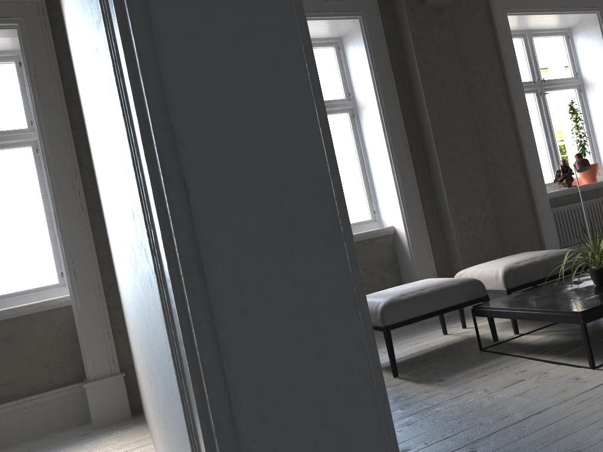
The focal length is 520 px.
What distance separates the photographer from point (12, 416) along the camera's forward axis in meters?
3.46

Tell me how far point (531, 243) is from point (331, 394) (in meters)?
4.98

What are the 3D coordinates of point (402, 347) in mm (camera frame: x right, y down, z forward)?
(586, 907, 3892)

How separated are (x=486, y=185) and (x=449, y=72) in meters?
1.08

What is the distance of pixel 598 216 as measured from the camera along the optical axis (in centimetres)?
575

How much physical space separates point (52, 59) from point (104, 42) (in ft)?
9.76

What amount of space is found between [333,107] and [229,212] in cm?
442

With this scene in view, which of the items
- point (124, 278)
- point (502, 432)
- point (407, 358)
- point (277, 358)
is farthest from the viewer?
point (407, 358)

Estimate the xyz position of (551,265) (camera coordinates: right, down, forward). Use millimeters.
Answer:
(1637, 282, 3754)

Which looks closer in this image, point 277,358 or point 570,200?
point 277,358

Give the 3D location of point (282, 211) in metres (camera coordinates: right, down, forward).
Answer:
(-0.05, -0.02, 0.60)

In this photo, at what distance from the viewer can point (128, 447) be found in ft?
9.58

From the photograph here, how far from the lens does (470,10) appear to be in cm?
516

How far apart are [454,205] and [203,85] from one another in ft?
13.8

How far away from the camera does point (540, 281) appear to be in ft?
12.1

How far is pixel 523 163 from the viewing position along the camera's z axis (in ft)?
17.1

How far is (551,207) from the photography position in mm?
5590

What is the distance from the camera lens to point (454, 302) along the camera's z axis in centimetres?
339

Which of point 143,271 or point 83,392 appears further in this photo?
point 83,392

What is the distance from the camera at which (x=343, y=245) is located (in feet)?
2.04

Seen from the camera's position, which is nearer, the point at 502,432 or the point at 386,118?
the point at 502,432

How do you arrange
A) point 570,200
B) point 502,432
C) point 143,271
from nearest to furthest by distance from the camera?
point 143,271, point 502,432, point 570,200

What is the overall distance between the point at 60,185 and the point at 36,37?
1032mm
